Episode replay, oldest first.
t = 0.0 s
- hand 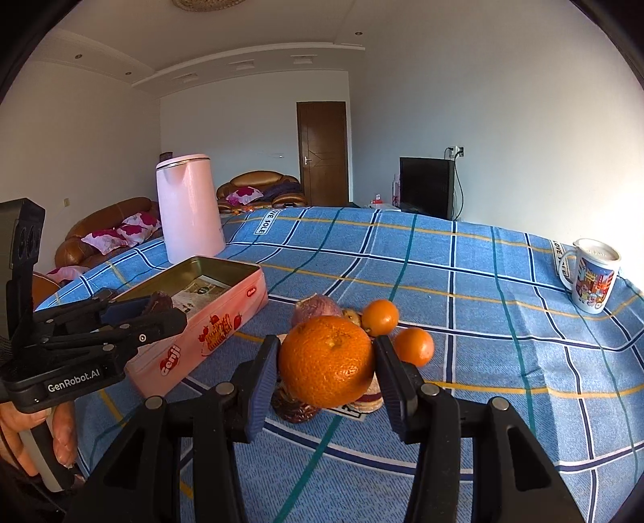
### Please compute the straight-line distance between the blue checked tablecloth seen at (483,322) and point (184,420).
0.292 m

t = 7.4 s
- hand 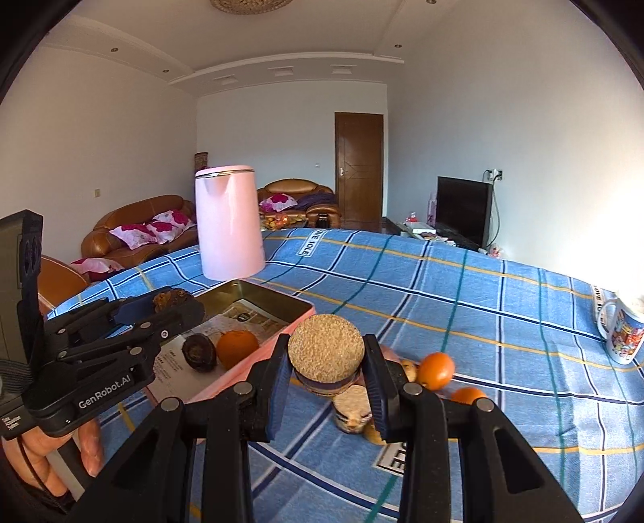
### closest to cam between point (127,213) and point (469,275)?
Point (469,275)

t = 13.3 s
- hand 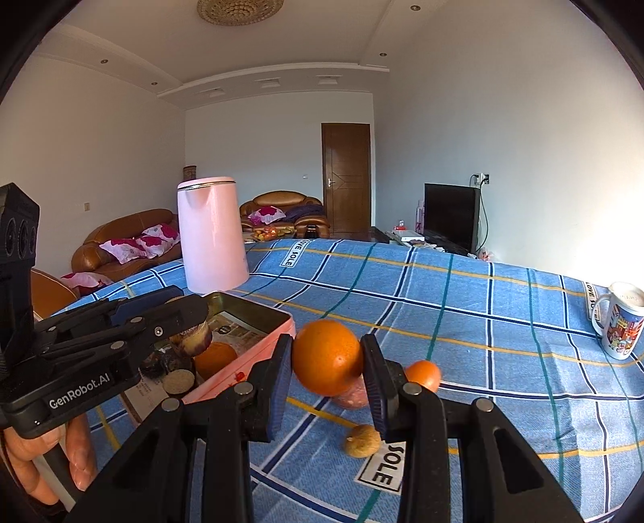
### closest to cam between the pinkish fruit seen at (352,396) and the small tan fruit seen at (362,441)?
The small tan fruit

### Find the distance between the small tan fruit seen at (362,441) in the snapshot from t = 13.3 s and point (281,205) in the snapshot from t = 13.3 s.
3.855 m

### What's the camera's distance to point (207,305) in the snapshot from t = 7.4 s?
0.314 m

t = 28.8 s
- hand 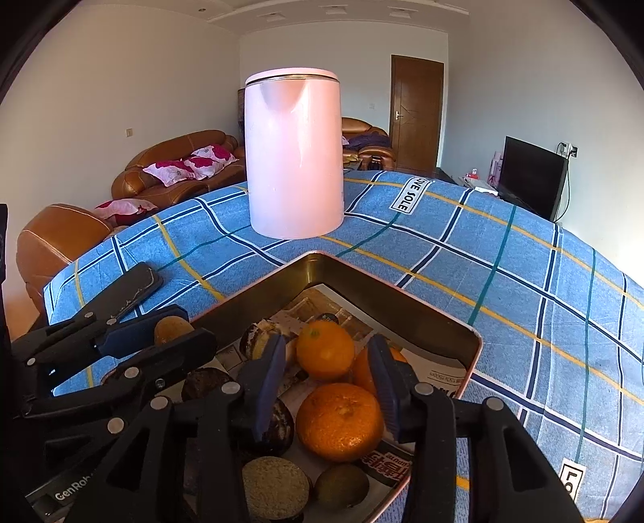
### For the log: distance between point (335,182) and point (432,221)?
0.141 m

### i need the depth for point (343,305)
0.208 m

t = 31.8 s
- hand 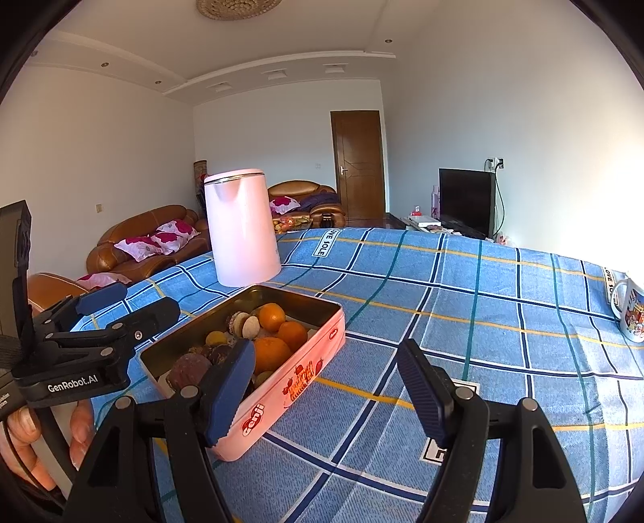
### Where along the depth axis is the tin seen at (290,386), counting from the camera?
0.200 m

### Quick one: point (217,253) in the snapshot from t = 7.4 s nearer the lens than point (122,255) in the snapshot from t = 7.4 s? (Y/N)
Y

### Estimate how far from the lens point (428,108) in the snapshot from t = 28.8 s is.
3.135 m

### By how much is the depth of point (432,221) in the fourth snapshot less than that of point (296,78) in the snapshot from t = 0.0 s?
2.998 m

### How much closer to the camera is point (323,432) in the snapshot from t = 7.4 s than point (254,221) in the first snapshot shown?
0.375 m

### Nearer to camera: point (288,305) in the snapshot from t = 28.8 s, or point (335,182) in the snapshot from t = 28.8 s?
Point (288,305) in the snapshot from t = 28.8 s

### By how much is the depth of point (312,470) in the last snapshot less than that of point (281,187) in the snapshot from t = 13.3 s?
3.956 m

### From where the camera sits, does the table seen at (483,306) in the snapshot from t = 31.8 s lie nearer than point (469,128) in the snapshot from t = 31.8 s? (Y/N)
Y

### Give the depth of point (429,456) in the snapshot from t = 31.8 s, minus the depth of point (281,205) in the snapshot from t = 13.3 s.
-3.587 m

